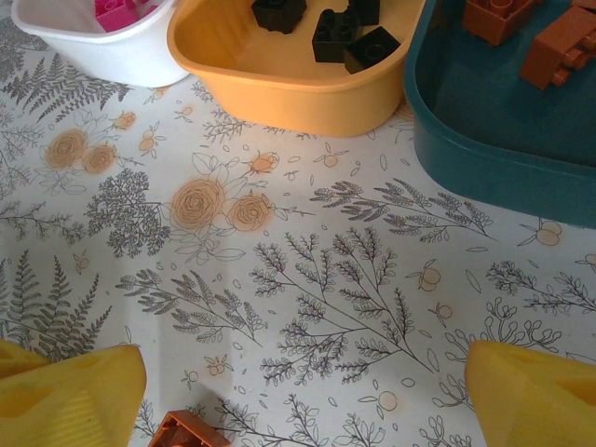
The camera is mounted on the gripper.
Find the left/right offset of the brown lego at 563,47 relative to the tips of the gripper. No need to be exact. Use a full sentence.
Centering the tool tip on the brown lego at 563,47 calls for a sideways translation of 15 centimetres to the right.
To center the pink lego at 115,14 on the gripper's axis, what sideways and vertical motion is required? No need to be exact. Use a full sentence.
Lining the jaws up with the pink lego at 115,14 requires a translation of 17 centimetres to the left and 11 centimetres up.
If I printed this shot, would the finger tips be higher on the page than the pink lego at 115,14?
No.
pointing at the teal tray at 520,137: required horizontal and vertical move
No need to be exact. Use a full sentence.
Aligning the claw with the teal tray in the gripper's own frame takes 13 centimetres to the right and 3 centimetres up.
